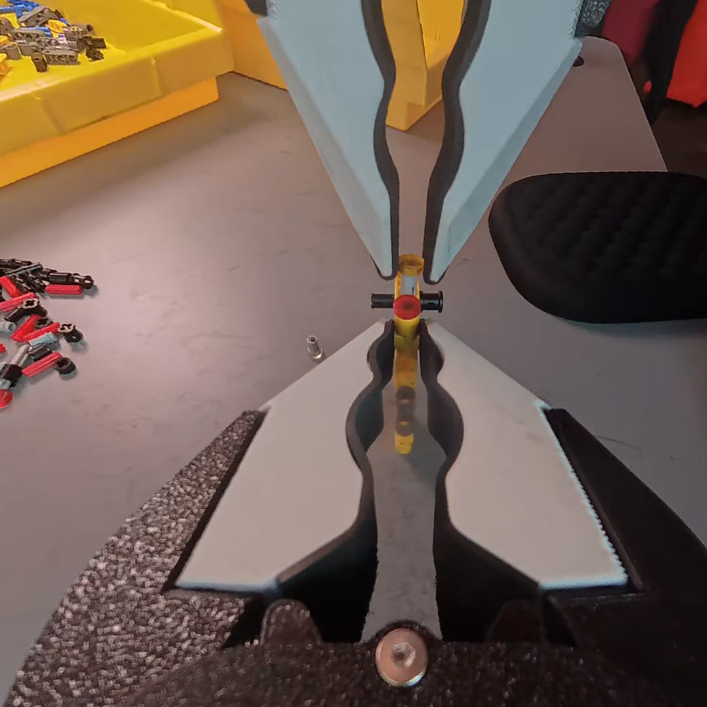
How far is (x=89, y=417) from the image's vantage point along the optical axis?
21.7 centimetres

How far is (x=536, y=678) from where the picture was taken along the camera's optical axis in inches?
1.82

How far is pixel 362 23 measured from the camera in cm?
9.0

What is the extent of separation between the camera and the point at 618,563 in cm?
6.1

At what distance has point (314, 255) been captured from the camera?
281mm

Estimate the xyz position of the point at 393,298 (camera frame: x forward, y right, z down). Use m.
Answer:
(0.147, 0.014, -0.017)

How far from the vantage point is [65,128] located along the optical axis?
1.019 feet

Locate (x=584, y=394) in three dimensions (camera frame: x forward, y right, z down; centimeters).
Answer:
(21.3, 11.8, 2.1)

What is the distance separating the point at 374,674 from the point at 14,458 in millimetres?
210

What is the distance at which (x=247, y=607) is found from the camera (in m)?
0.06

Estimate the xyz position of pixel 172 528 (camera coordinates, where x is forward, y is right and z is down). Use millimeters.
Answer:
(74, -27, 28)

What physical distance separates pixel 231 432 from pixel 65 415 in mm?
160

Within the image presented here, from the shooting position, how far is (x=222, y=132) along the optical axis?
367 mm

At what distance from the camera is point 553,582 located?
0.06 metres
